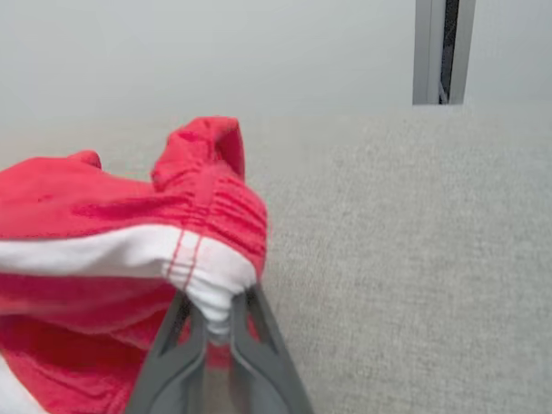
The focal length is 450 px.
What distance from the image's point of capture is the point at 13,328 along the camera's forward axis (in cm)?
16.3

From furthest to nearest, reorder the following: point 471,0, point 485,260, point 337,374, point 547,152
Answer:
point 471,0 → point 547,152 → point 485,260 → point 337,374

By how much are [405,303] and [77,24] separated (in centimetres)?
66.1

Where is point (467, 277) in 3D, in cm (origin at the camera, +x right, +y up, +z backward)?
(8.0, -3.0, -20.3)

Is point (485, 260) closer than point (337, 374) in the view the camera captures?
No

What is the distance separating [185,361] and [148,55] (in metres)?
0.66

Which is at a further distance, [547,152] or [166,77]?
[166,77]

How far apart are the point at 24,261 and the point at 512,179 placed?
0.24 m

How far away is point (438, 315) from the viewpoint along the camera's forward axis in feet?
0.62

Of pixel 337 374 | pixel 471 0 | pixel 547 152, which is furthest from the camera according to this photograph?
pixel 471 0

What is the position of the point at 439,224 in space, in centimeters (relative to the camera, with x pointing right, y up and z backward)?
(7.9, -0.9, -23.3)

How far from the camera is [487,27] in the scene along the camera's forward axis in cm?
53.0

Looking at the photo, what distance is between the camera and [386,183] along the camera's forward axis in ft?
0.88

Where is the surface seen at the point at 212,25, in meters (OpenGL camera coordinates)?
(-0.086, 0.246, -0.600)

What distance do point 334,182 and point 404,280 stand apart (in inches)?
3.49

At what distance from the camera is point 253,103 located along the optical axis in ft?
2.15

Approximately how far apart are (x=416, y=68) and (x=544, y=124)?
28.7 cm

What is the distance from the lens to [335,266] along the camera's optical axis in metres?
0.22

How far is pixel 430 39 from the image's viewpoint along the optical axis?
554 mm

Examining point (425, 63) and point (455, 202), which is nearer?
point (455, 202)

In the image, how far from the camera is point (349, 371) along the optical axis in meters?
0.17

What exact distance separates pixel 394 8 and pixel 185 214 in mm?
524

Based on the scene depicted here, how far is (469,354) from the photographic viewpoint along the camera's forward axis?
0.17 metres
